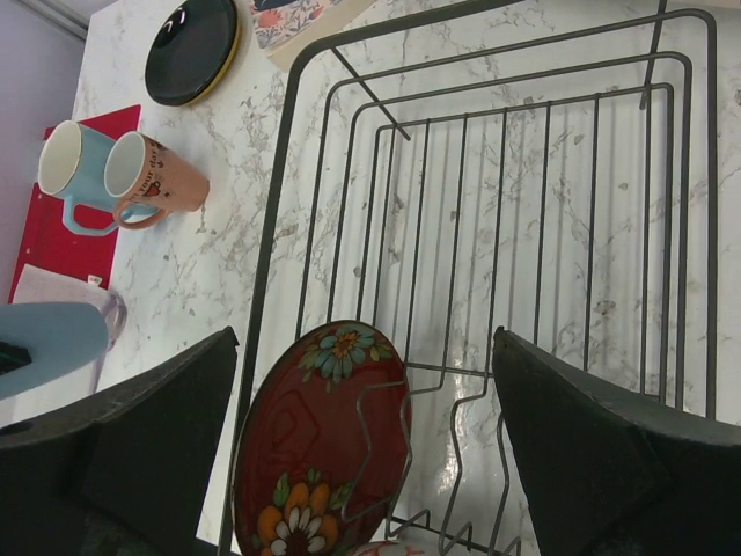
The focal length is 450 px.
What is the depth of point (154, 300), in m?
0.524
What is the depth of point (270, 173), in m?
0.467
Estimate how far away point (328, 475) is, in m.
0.273
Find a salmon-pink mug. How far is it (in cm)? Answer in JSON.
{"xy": [145, 174], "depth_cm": 43.2}
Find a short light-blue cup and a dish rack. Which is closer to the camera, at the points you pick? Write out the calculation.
Short light-blue cup: pixel (75, 151), depth ≈ 46.7 cm
Dish rack: pixel (423, 219), depth ≈ 37.0 cm
Depths: 37.0 < 46.7
Closer: dish rack
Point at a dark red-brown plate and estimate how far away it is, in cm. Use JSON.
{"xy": [302, 452], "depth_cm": 25.7}
